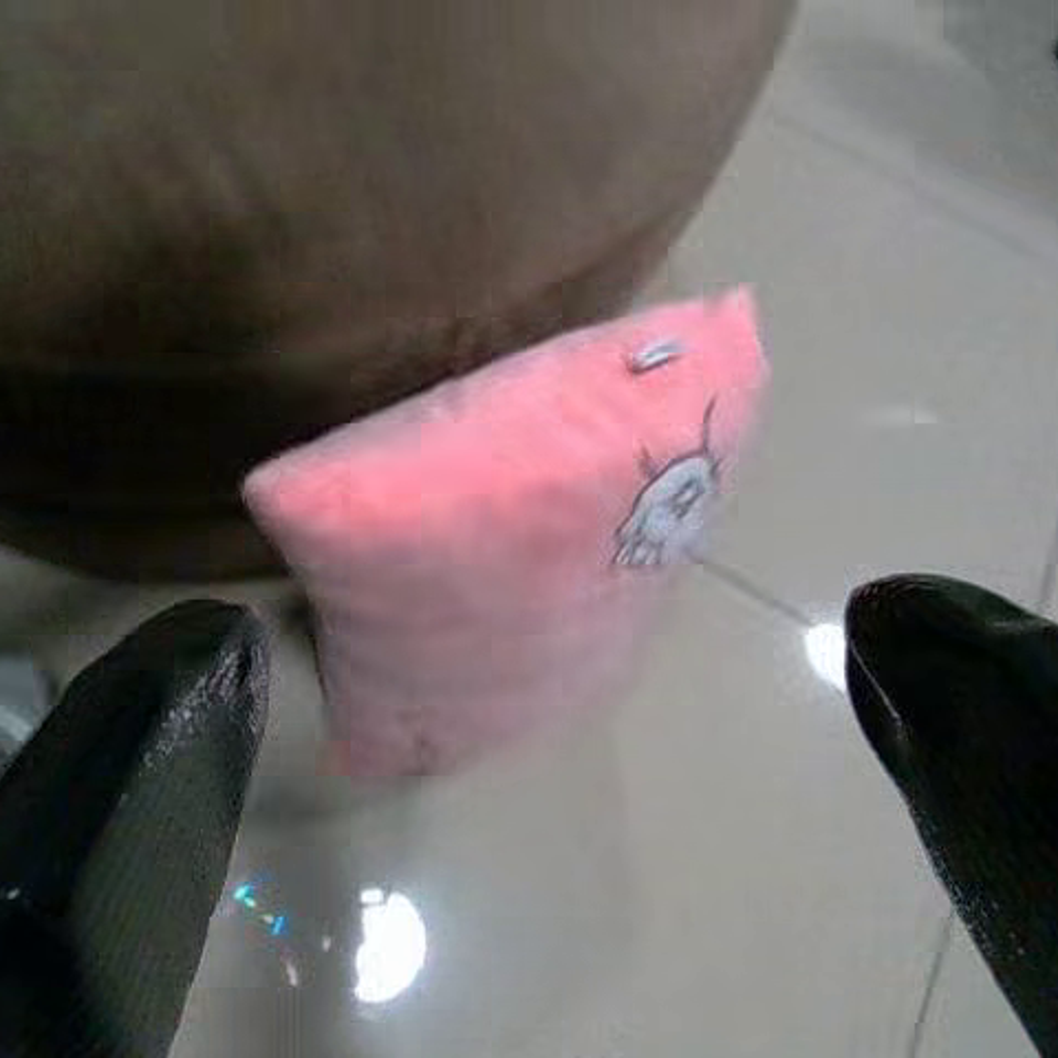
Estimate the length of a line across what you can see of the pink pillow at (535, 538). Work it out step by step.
True size ≈ 25.0 cm
Edge pixels: (317, 630), (734, 456)
Apparent size = √((734 − 317)² + (630 − 456)²) = 452 px
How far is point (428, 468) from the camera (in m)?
0.42
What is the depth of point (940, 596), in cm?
9.1
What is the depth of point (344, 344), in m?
0.46
